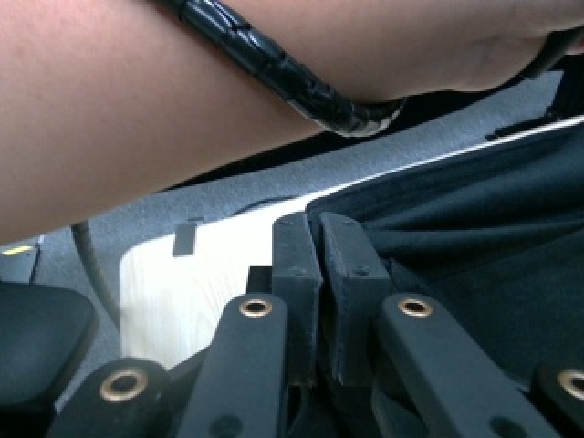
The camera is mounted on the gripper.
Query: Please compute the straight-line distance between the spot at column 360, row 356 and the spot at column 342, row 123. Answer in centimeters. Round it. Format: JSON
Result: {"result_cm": 7}
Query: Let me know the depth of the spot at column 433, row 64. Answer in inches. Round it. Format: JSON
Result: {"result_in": 5}
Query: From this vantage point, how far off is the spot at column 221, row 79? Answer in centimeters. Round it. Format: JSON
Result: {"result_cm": 12}
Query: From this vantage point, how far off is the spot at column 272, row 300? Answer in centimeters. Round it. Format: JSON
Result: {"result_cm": 7}
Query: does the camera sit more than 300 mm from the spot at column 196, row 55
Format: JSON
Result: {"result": false}
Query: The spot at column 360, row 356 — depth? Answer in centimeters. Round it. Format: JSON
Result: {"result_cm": 8}
